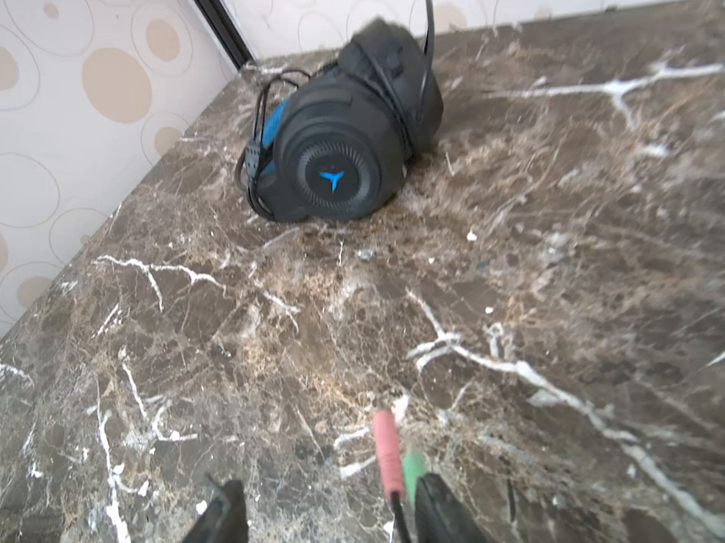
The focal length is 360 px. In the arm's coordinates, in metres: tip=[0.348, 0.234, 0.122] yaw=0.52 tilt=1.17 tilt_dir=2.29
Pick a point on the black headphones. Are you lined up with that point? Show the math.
Black headphones: at (324, 156)
Spot straight below the gripper: (428, 533)
Offset right in the picture ≈ -0.018 m
Offset up in the picture ≈ 0.208 m
Picture right, in the arm's axes = (cos(yaw), sin(yaw)) = (cos(0.52), sin(0.52)) = (0.868, 0.497)
Picture up, in the arm's axes = (-sin(yaw), cos(yaw)) = (-0.497, 0.868)
Move = offset right × picture right + offset up × picture up = -0.018 × (0.868, 0.497) + 0.208 × (-0.497, 0.868) = (-0.119, 0.172) m
Target = tip + move = (0.348, 0.234) + (-0.119, 0.172) = (0.229, 0.406) m
Length of the move = √((-0.119)² + 0.172²) = 0.209 m
Lined up (within 0.02 m)? 0.209 ≥ 0.02, so no
